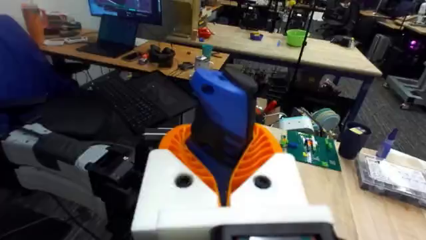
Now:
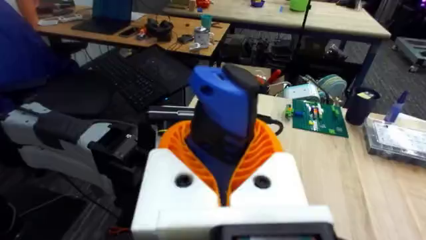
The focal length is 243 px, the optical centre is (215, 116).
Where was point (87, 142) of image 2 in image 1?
[85, 163]
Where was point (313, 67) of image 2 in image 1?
[308, 99]
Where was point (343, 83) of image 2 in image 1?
[336, 116]
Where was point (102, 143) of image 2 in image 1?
[99, 164]
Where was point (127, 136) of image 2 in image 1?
[124, 158]
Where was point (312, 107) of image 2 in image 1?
[306, 138]
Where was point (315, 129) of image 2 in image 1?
[308, 161]
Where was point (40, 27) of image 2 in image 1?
[45, 46]
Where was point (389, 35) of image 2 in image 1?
[380, 73]
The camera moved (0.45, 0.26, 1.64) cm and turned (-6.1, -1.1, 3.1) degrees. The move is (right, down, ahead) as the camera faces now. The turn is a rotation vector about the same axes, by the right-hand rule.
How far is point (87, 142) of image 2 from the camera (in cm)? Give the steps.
In image 1: (85, 163)
Lens distortion: small
Corrected for the turn = (85, 163) rotated by (6.1, 1.1, -3.1) degrees = (95, 143)
Disparity in x = 95 - 87 = 8 px, too small to triangulate
Depth by eye ≈ 40.2 cm
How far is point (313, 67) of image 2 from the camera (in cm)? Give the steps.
In image 1: (308, 99)
Lens distortion: small
Corrected for the turn = (308, 99) rotated by (6.1, 1.1, -3.1) degrees = (313, 67)
Disparity in x = 313 - 313 = 0 px, too small to triangulate
Depth by eye ≈ 226.4 cm
